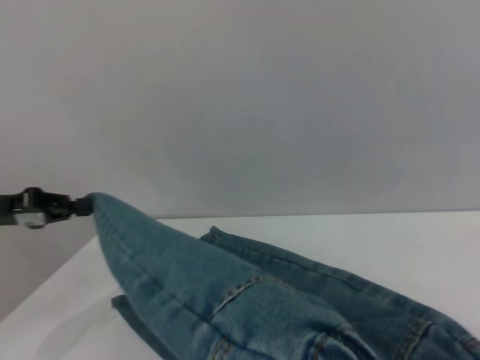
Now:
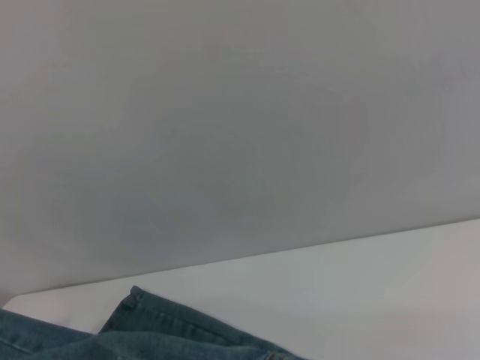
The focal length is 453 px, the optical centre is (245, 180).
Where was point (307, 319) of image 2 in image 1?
[381, 271]
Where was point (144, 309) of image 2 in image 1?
[222, 244]
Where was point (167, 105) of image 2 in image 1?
[286, 52]
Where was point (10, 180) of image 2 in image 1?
[129, 107]
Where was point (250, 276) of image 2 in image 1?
[329, 229]
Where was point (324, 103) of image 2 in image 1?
[440, 66]
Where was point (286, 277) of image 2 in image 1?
[365, 234]
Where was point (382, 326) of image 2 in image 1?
[456, 287]
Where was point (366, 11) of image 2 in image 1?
out of view
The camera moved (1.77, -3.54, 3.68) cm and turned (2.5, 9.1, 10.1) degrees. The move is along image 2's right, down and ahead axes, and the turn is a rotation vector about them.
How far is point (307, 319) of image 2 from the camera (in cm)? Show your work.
Match in image 1: (381, 271)
Lens distortion: small
Corrected for the turn = (381, 271) rotated by (-2.5, -9.1, -10.1) degrees = (322, 270)
Disparity in y = 270 − 319 = -49 px
Pixels from centre = 270 − 180 = 90 px
Depth = (focal length × move down − pixels from centre × move ahead) ÷ disparity = (453 × (-3.54) − 90 × 3.68) ÷ (-49) = (-1603.62 − 331.2) ÷ (-49) = -1934.82 ÷ (-49) = 39.5 cm
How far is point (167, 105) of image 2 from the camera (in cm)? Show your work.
Match in image 1: (286, 52)
Lens distortion: small
Corrected for the turn = (286, 52) rotated by (-2.5, -9.1, -10.1) degrees = (193, 74)
Disparity in y = 74 − 105 = -31 px
Pixels from centre = 74 − 180 = -106 px
Depth = (focal length × move down − pixels from centre × move ahead) ÷ disparity = (453 × (-3.54) − (-106) × 3.68) ÷ (-31) = (-1603.62 − (-390.08)) ÷ (-31) = -1213.54 ÷ (-31) = 39.1 cm
